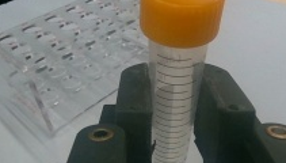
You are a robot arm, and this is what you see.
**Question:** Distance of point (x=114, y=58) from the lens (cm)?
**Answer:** Roughly 28.9 centimeters

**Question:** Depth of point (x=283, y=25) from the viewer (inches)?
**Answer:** Roughly 15.1 inches

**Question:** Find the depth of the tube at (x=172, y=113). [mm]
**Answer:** Roughly 90 millimeters

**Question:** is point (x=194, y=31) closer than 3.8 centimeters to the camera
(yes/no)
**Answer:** No

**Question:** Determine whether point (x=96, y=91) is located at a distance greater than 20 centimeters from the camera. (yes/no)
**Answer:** Yes

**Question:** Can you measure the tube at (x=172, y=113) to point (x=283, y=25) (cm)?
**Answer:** Roughly 35.2 centimeters

